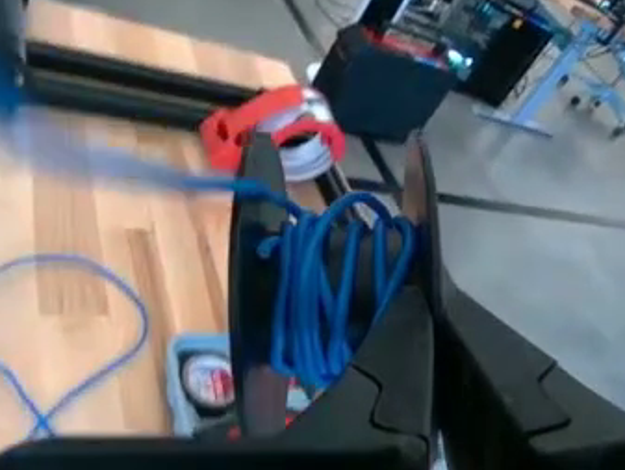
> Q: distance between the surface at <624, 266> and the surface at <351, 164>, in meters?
They're about 1.47m apart.
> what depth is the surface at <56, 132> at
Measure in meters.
It's 0.54m away.
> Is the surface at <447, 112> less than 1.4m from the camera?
no
